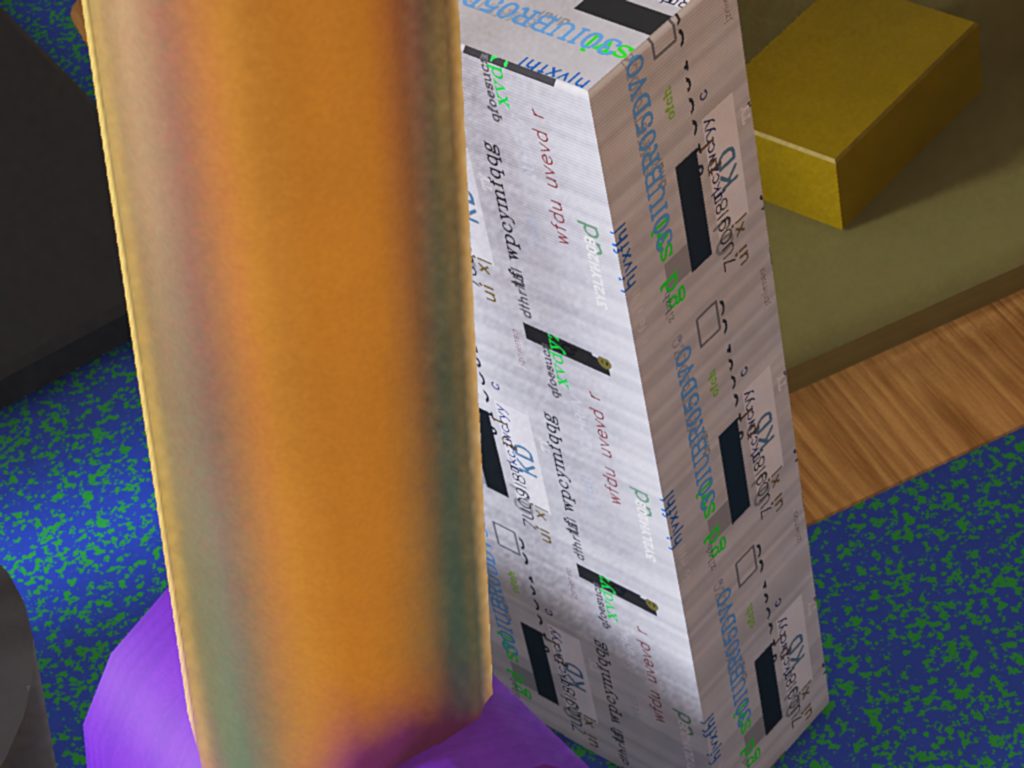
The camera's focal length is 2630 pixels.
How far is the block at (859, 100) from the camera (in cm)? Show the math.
True size ≈ 4.6 cm
Edge pixels: (787, 28), (915, 156)
Size in pixels = sqrt((915 - 787)^2 + (156 - 28)^2) = 181 px
Depth = focal length * true size / size in pixels = 2630 * 4.6 / 181 = 66.8 cm
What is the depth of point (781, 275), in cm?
62.2
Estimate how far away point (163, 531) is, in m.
0.33
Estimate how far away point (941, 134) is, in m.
0.65
